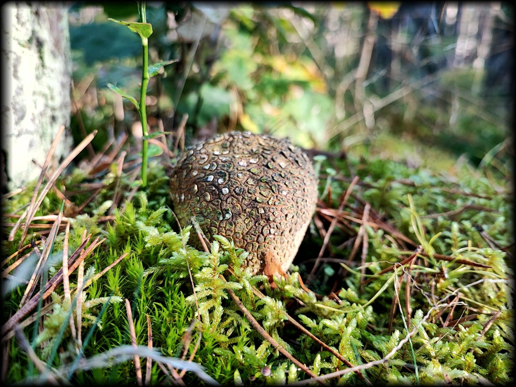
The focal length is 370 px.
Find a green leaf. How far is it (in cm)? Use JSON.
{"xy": [137, 28], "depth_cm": 12.8}
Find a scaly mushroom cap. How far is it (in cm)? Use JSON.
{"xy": [247, 194], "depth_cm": 14.2}
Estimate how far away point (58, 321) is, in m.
0.11
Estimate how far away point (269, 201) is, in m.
0.14
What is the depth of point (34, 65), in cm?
17.7
